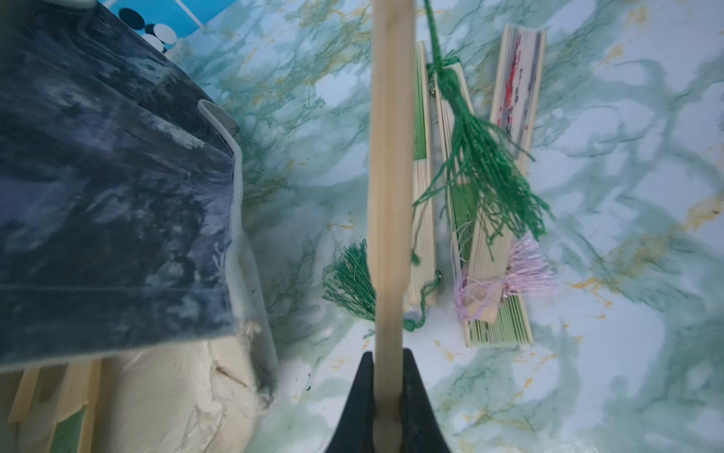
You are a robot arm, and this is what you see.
Q: camera-to-spot at pixel (363, 323) minus camera-to-spot at pixel (421, 408) in millimeters?
A: 131 mm
Q: Could you estimate how far the spot at pixel (507, 394) is from the camera in millimeters?
A: 162 mm
Q: What's the distance to the spot at pixel (325, 426) from the camera position in millimeters?
A: 188 mm
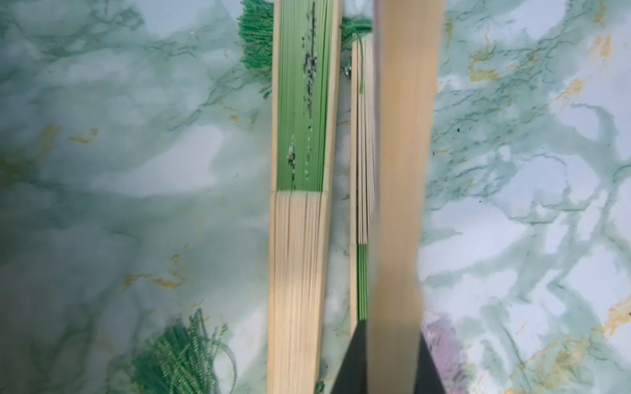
Q: Could you estimate how far the spot at pixel (255, 259) is from the camera in millimeters?
A: 171 mm
Q: What's the distance to the spot at pixel (567, 169) from the camera position in millimeters?
A: 157 mm
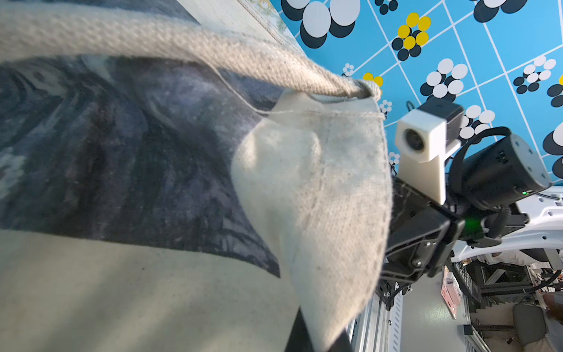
Q: Could you estimate how far the spot at pixel (352, 33) is from the camera in millimeters?
A: 604 mm
Q: What's the distance to the spot at pixel (401, 99) from the camera position in millimeters?
A: 640 mm
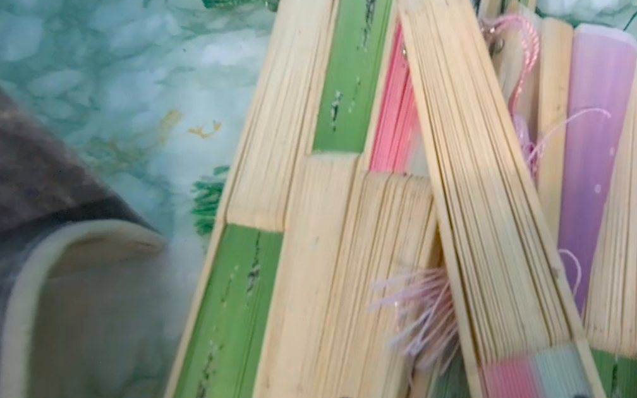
Q: Could you estimate how far the spot at pixel (194, 225) is from the camera in millimeters?
A: 185 mm
Q: What's the distance to the fans @ (474, 179) from the camera position in millimeters?
A: 121 mm
